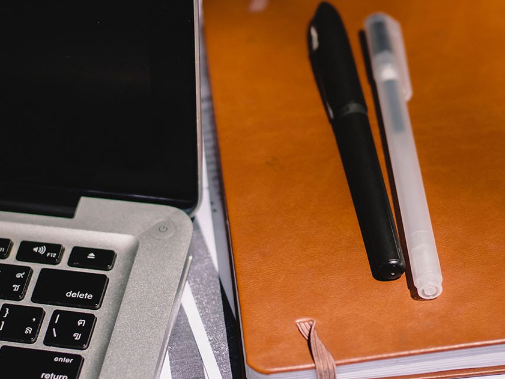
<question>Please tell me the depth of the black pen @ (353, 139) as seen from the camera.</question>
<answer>From the viewpoint of this photo, the black pen @ (353, 139) is 32.2 cm away.</answer>
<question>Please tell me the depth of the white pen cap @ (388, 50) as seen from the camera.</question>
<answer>From the viewpoint of this photo, the white pen cap @ (388, 50) is 34.3 cm away.</answer>
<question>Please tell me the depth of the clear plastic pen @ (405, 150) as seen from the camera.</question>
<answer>From the viewpoint of this photo, the clear plastic pen @ (405, 150) is 32.2 cm away.</answer>
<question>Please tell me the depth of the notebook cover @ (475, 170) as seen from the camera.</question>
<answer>From the viewpoint of this photo, the notebook cover @ (475, 170) is 32.7 cm away.</answer>
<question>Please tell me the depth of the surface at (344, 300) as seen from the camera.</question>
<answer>From the viewpoint of this photo, the surface at (344, 300) is 29.8 cm away.</answer>
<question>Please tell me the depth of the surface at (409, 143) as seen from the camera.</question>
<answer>From the viewpoint of this photo, the surface at (409, 143) is 32.4 cm away.</answer>
